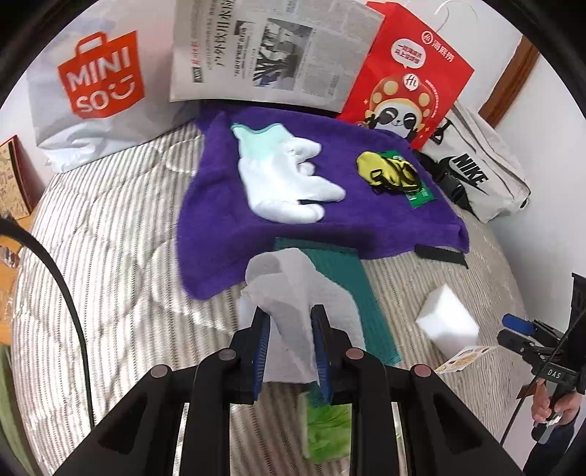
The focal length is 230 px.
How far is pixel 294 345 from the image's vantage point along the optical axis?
0.10 m

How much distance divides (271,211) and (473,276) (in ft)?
1.11

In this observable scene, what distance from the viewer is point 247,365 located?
0.07 metres

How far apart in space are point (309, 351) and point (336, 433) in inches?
2.75

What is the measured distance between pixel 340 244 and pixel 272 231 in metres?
0.07

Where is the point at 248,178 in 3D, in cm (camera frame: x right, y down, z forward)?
(-4.0, -7.4, 20.8)

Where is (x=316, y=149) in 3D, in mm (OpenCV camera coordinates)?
(27, -107, 210)

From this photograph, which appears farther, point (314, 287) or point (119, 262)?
point (119, 262)

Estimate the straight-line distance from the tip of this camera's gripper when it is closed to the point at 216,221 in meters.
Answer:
0.08

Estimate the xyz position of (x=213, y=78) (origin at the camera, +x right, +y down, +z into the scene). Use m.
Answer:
(-0.083, -0.190, 0.179)

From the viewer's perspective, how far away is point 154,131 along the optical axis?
21.6cm

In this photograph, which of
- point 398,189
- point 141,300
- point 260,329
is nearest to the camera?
point 260,329

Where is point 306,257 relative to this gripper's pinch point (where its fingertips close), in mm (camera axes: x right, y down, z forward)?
(10, -33, 2)

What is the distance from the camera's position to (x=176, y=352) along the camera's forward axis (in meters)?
0.13

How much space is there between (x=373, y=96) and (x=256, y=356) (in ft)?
1.27

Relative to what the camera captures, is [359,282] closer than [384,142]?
Yes

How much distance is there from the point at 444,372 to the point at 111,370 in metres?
0.30

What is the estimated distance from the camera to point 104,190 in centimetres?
17.4

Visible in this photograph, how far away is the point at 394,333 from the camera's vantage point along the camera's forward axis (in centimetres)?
18.7

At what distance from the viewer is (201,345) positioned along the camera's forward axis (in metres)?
0.14

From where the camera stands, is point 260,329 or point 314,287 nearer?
point 260,329

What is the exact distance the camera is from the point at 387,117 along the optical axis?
316mm

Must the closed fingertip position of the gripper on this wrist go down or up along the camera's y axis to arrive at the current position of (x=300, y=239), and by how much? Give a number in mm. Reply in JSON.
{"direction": "up", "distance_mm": 46}

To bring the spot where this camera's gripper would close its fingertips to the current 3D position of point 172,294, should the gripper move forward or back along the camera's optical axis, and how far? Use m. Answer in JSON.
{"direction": "forward", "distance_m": 0.022}

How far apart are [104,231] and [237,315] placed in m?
0.15

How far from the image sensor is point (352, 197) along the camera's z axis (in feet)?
0.85

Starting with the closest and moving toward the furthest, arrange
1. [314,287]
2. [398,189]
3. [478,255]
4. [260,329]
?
[260,329]
[314,287]
[398,189]
[478,255]
